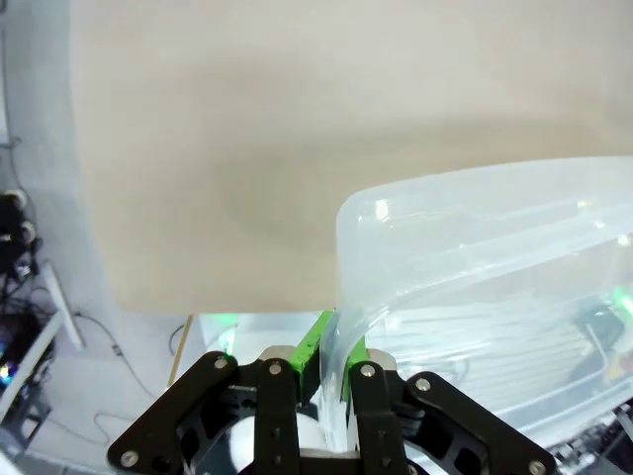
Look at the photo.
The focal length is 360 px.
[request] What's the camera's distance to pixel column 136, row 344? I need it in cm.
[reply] ~150.2 centimeters
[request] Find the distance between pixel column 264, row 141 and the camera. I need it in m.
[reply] ~0.284 meters
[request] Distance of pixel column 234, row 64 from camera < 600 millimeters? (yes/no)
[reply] Yes
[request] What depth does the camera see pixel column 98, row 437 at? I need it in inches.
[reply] ~73.5 inches
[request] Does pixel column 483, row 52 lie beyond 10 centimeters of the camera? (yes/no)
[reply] Yes
